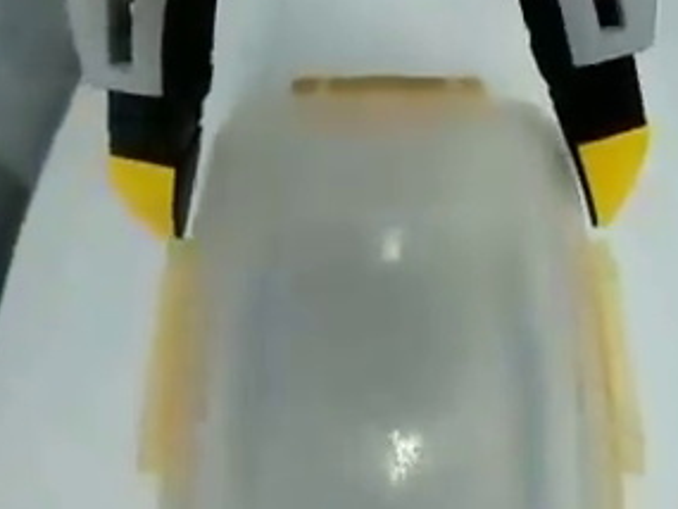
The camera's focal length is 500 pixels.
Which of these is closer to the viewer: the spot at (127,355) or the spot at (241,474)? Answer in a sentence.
The spot at (241,474) is closer to the camera.

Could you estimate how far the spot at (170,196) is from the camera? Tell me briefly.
14.4 centimetres.

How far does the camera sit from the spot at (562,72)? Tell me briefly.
Looks like 10.2 centimetres.

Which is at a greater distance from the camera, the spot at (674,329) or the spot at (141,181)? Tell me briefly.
The spot at (674,329), I'd say.

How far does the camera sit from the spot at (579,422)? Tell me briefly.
Somewhere near 16.9 centimetres.

